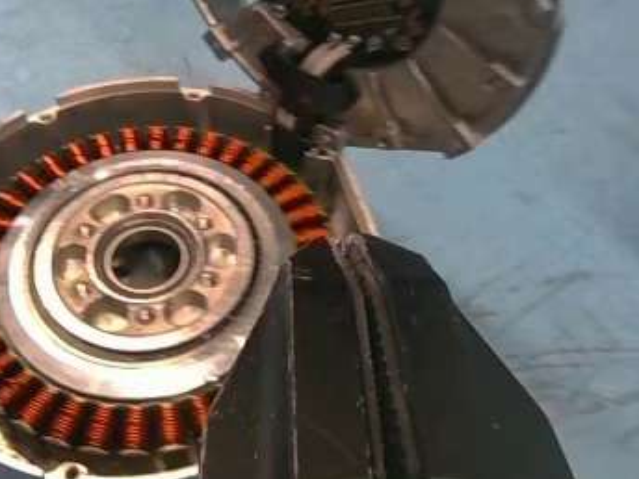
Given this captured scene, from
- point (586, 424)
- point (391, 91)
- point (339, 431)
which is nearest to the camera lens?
point (339, 431)

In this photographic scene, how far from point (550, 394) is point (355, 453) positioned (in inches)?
4.89

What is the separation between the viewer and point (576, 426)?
0.172 m

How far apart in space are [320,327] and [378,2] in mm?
77

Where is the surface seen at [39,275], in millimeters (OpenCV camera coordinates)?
(-57, 7, 146)

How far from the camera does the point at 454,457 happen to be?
64 millimetres

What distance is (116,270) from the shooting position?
15.0 cm

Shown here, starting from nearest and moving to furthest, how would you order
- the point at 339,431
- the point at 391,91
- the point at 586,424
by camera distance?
the point at 339,431 < the point at 391,91 < the point at 586,424

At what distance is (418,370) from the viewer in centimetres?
7.2

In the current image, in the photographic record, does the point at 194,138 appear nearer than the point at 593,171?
Yes

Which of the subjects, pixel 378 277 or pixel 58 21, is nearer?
pixel 378 277

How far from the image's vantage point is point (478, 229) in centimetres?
20.1

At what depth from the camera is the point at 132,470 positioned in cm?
12.9

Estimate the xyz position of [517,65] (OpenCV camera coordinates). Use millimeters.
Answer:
(31, -27, 116)

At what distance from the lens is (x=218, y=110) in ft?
0.570

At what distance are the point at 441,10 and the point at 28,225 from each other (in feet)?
0.311

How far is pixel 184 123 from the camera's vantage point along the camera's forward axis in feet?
0.577

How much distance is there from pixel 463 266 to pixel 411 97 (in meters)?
0.068

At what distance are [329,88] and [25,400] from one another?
8.5 cm

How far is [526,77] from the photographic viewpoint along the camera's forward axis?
0.380 feet

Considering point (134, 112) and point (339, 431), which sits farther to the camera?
point (134, 112)

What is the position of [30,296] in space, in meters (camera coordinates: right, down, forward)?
(-0.058, 0.011, 0.143)

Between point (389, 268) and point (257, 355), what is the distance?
0.82 inches
